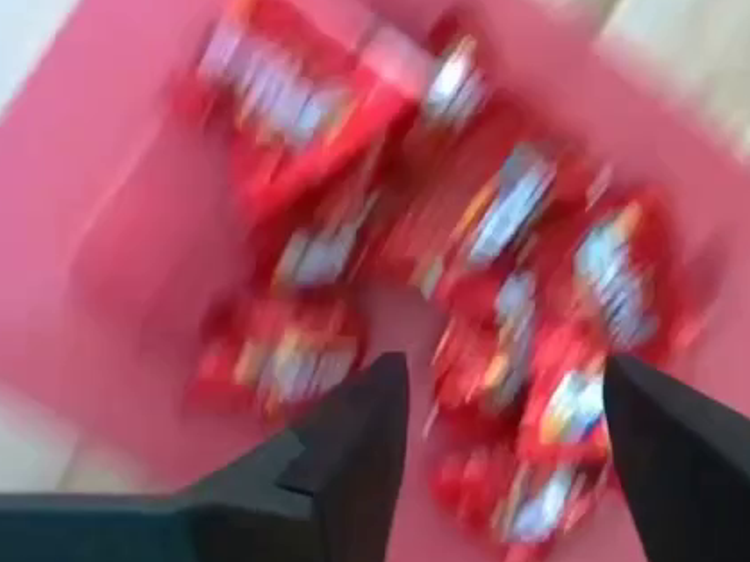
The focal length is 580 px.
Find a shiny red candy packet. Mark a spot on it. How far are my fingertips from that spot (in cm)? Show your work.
Where the fingertips would meet: at (513, 384), depth ≈ 11.0 cm
Shiny red candy packet: at (283, 351), depth ≈ 20.3 cm
Ahead = object depth - fingertip depth = 20.3 - 11.0 = 9.3 cm
Right of the fingertips ≈ -7.2 cm
Down from the fingertips ≈ 0.5 cm
Distance = sqrt(ahead^2 + right^2 + down^2) = sqrt(9.3^2 + (-7.2)^2 + 0.5^2) = 11.8 cm
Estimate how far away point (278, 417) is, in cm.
21.6
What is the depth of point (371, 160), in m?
0.20
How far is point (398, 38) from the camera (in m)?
0.21
